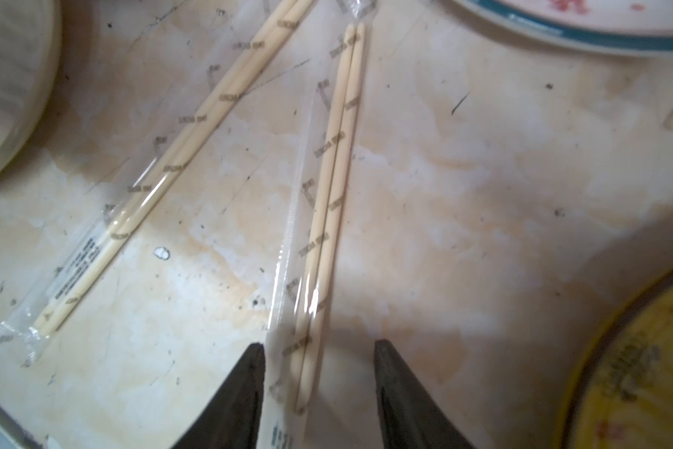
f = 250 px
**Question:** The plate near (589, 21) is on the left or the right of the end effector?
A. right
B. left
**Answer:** A

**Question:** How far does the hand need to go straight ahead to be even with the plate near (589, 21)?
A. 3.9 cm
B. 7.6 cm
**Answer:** A

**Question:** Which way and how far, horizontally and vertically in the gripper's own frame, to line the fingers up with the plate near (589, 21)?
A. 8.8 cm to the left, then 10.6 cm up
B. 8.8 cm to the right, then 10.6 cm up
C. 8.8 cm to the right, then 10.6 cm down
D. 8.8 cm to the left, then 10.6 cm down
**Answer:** B

